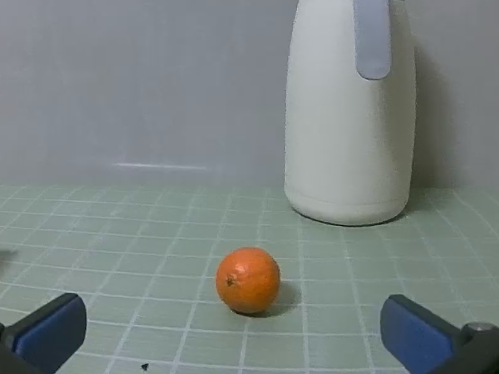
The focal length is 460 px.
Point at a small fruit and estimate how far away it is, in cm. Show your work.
Location: (247, 279)
Opposite edges: (247, 247), (247, 314)
Span in pixels = 314 - 247 = 67 px
Physical span: about 4.2 cm
Depth = focal length * physical span / span in pixels = 460 * 4.2 / 67 = 28.8 cm
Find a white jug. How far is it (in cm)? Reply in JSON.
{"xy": [344, 97], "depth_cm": 38.6}
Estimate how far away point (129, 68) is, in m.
0.543
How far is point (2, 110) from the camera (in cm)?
58.2
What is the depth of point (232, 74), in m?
0.530
